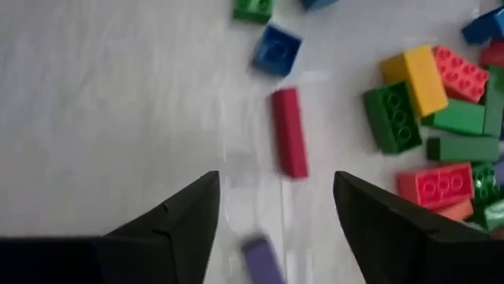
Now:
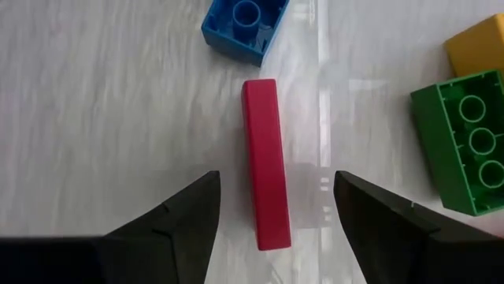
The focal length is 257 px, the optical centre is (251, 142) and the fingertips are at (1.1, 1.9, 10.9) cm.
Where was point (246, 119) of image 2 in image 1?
[276, 113]
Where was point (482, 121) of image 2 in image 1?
[399, 106]
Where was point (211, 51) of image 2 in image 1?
[252, 66]
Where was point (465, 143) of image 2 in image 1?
[391, 118]
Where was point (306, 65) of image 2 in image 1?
[305, 74]
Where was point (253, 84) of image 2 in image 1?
[286, 90]
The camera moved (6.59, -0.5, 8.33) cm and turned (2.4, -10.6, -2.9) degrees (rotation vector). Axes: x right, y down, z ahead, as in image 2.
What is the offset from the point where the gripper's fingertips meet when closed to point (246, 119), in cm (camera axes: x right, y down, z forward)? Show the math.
In image 1: (276, 113)
Lens distortion: small
Without the rotation = (276, 113) rotated by (-2.4, 10.6, 2.9) degrees = (326, 126)
Shift in x = 326 - 246 = 80 px
Pixels from centre = 326 - 251 = 75 px
Depth = (focal length * move right - pixels from centre * move ahead) / shift = (257 * 6.59 - 75 * 8.33) / 80 = (1693.63 - 624.75) / 80 = 1068.88 / 80 = 13.4 cm
Right of the camera = (x - centre x) * depth / focal length = (246 - 251) * 13.4 / 257 = -0.3 cm
Down from the camera = (y - centre y) * depth / focal length = (119 - 142) * 13.4 / 257 = -1.2 cm
From the fingertips = (right, down, depth) - fingertips = (-0.3, -1.2, 13.4) - (1.1, 1.9, 10.9) = (-1.4, -3.1, 2.5) cm
Between the fingers? no
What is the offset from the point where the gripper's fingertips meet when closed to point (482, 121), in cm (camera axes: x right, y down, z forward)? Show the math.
In image 1: (399, 106)
Lens distortion: small
Without the rotation = (399, 106) rotated by (-2.4, 10.6, 2.9) degrees = (471, 123)
Shift in x = 471 - 482 = -11 px
Pixels from centre = 471 - 251 = 220 px
Depth = (focal length * move right - pixels from centre * move ahead) / shift = (257 * 6.59 - 220 * 8.33) / (-11) = (1693.63 - 1832.6) / (-11) = -138.97 / (-11) = 12.6 cm
Right of the camera ~ 11.5 cm
Down from the camera ~ -1.1 cm
From the fingertips = (right, down, depth) - fingertips = (11.5, -1.1, 12.6) - (1.1, 1.9, 10.9) = (10.4, -3.0, 1.7) cm
Between the fingers? no
